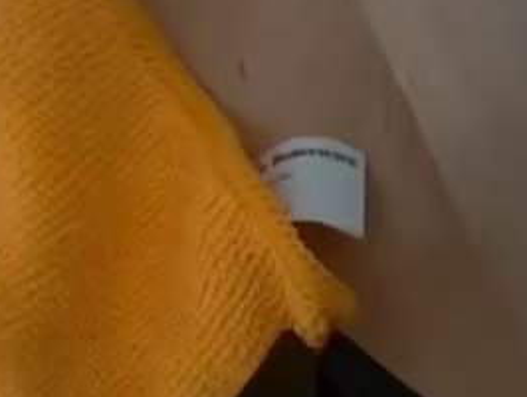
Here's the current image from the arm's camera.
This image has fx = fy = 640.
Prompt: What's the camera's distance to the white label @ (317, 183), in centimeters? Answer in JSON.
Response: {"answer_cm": 11.1}

